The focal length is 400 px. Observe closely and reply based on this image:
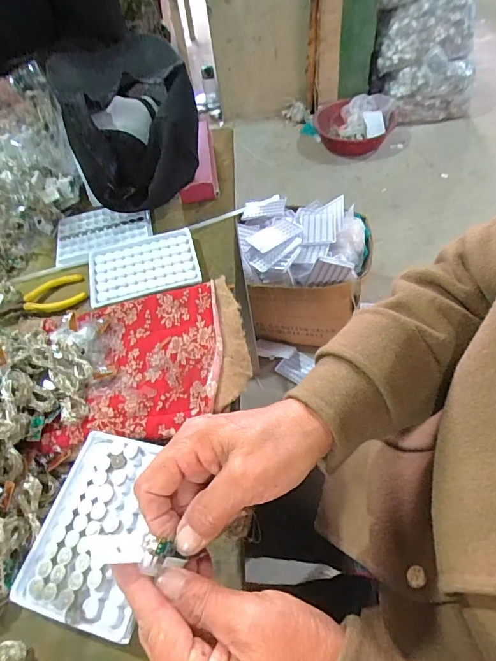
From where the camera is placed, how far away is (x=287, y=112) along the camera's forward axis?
188.2 cm

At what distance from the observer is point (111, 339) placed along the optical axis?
41.8 cm

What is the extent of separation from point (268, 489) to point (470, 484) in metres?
0.11

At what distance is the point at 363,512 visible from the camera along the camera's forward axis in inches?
15.27

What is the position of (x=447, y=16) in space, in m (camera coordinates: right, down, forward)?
(0.729, -1.149, 1.451)

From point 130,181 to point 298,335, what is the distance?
744 millimetres

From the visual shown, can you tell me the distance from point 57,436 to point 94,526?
0.09 meters

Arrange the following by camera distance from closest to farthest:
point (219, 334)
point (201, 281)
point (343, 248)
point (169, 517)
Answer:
point (169, 517) < point (219, 334) < point (201, 281) < point (343, 248)

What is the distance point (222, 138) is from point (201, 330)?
37.2cm

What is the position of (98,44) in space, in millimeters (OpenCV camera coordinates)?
(-297, -568, 787)

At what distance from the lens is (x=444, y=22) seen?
1.47 meters

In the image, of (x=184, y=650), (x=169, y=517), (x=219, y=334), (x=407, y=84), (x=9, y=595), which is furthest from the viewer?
(x=407, y=84)

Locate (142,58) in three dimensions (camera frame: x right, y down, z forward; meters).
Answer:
(-0.142, -0.367, 0.535)

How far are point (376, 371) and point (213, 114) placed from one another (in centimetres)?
229.1

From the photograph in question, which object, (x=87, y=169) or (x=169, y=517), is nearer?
(x=169, y=517)

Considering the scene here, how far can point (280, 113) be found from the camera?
74.96 inches

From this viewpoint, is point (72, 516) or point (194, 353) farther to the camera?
point (194, 353)

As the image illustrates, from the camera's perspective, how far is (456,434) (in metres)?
0.24

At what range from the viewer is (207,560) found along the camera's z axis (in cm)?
24.2

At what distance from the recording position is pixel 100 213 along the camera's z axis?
1.803 ft

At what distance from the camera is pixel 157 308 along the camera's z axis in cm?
43.0

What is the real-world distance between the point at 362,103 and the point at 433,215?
25.19 inches

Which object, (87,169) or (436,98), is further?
(436,98)
